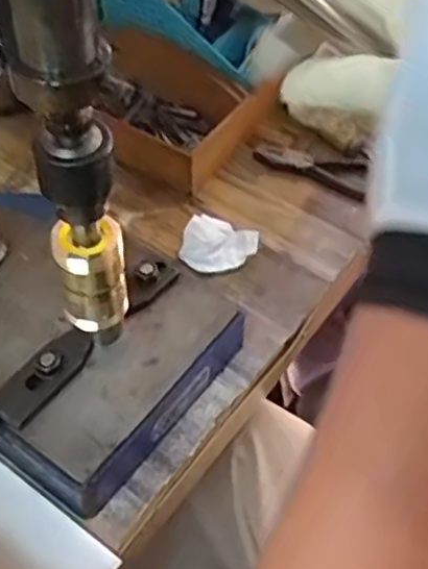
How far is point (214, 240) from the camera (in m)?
0.571
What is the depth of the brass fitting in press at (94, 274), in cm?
44.6
